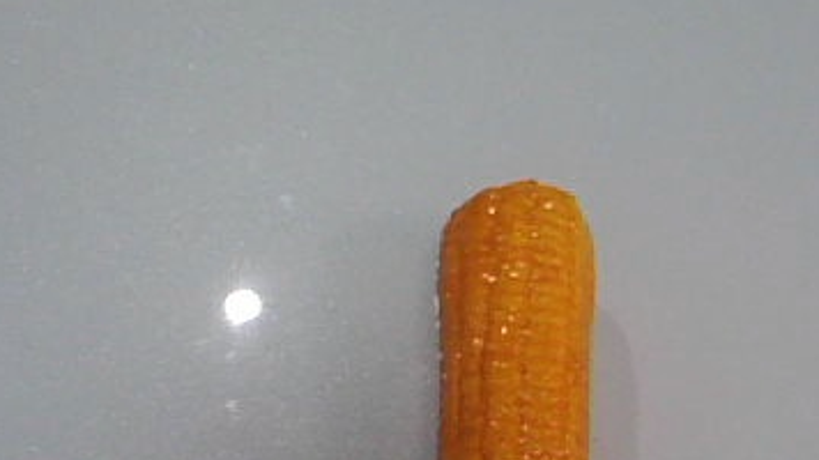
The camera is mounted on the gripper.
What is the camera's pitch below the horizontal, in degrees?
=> about 56°
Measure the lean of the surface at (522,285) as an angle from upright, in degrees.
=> about 85°
